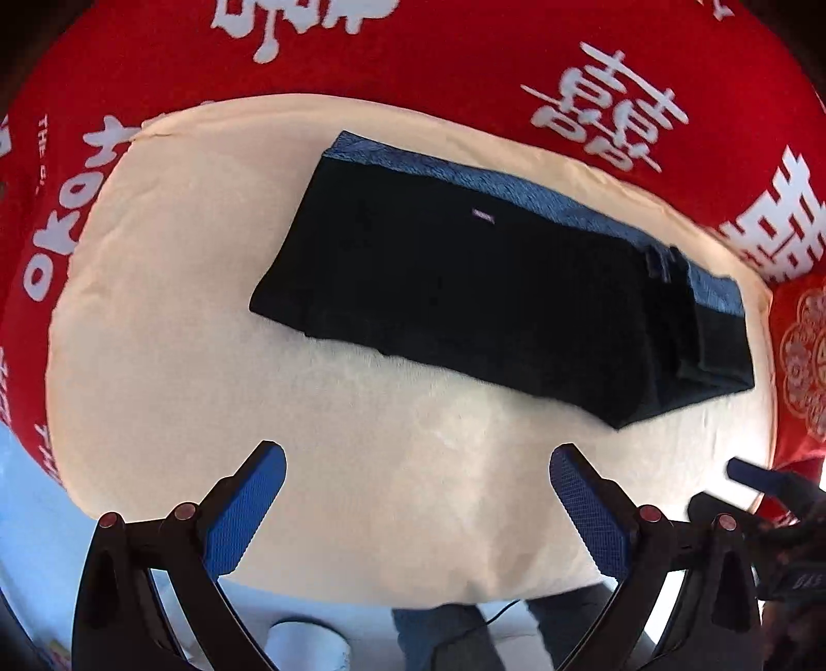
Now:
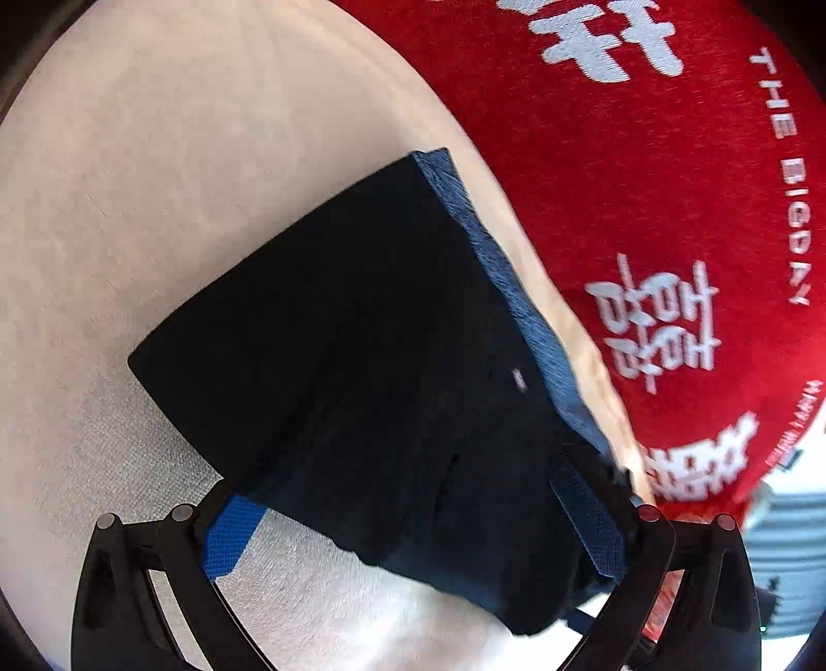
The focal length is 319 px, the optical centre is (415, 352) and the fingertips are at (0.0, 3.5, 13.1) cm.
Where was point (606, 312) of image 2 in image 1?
[562, 130]
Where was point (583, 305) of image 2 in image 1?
[542, 137]
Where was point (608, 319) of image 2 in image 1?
[568, 134]
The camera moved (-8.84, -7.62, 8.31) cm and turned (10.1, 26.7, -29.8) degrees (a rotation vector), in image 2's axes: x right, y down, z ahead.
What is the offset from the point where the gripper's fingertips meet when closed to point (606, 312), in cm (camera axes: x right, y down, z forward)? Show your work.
In image 1: (562, 130)
Lens distortion: too large to triangulate
Depth ≈ 28.8 cm
Right of the camera ≈ 19.9 cm
Down from the camera ≈ -4.1 cm
From the fingertips = (right, down, depth) − fingertips = (19.9, -4.1, 28.8) − (0.0, 3.5, 13.1) = (19.9, -7.6, 15.7) cm
Between the fingers? no
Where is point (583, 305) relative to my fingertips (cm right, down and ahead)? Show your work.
In image 1: (542, 137)
Lens distortion: too large to triangulate
Depth ≈ 29.7 cm
Right of the camera ≈ 17.5 cm
Down from the camera ≈ -4.9 cm
From the fingertips = (right, down, depth) − fingertips = (17.5, -4.9, 29.7) − (0.0, 3.5, 13.1) = (17.5, -8.4, 16.6) cm
Between the fingers? no
